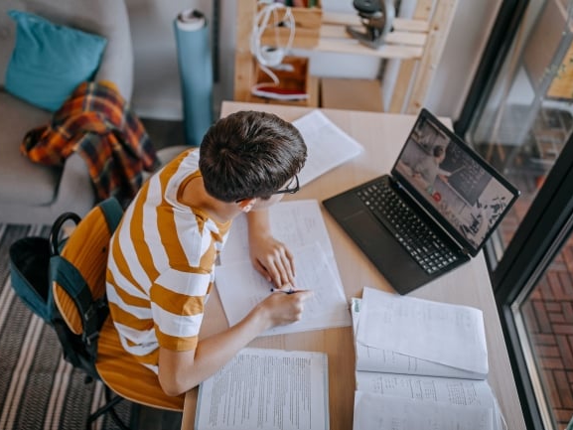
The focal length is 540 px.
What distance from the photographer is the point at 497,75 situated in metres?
2.41

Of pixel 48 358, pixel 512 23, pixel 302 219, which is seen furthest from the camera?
pixel 512 23

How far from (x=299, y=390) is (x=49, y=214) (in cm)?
132

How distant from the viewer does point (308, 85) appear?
2301mm

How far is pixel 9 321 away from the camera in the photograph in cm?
196

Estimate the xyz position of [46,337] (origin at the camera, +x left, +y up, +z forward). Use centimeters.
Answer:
(86, -44, 192)

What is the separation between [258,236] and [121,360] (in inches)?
18.6

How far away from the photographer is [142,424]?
1.76 meters

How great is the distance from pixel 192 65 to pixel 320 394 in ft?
5.04

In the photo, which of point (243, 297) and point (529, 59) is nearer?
point (243, 297)

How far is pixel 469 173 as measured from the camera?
1.28m

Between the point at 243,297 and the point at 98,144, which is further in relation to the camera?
the point at 98,144

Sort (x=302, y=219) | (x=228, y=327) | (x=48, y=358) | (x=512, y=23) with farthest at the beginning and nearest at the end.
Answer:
(x=512, y=23) > (x=48, y=358) > (x=302, y=219) > (x=228, y=327)

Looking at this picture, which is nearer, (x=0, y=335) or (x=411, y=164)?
(x=411, y=164)

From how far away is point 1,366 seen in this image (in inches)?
72.8

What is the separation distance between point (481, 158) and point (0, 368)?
1.68 metres

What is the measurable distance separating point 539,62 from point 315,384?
5.36 feet

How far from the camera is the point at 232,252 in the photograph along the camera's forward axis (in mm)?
1335

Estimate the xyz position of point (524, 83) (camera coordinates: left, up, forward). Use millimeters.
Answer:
(-965, 531, 2213)

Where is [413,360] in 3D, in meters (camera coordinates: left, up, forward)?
(-0.27, -0.31, 1.16)

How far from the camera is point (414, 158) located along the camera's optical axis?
55.8 inches

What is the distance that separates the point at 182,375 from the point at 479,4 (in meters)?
1.99

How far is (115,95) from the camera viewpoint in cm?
200
